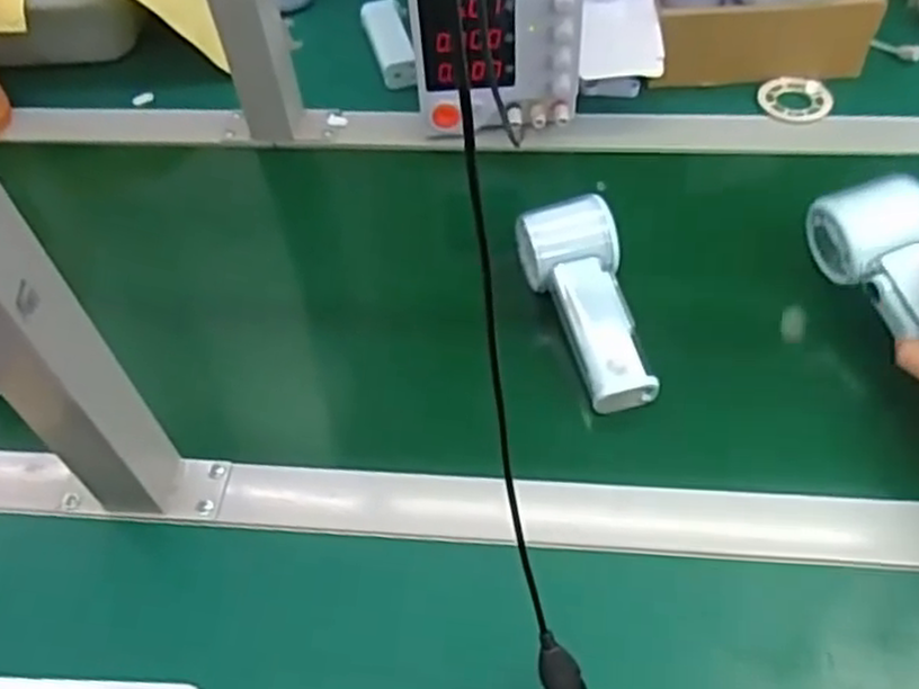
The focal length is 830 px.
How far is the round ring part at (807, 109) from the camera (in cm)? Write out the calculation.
Edge pixels: (756, 96), (834, 104)
True size ≈ 6.5 cm
Size in the image = √((834 − 756)² + (104 − 96)²) = 78 px
Distance from the camera = focal length × true size ÷ size in the image = 830 × 6.5 ÷ 78 = 69.2 cm
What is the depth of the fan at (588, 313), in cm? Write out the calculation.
Edge pixels: (557, 203), (614, 413)
True size ≈ 14.0 cm
Size in the image = √((614 − 557)² + (413 − 203)²) = 218 px
Distance from the camera = focal length × true size ÷ size in the image = 830 × 14.0 ÷ 218 = 53.3 cm
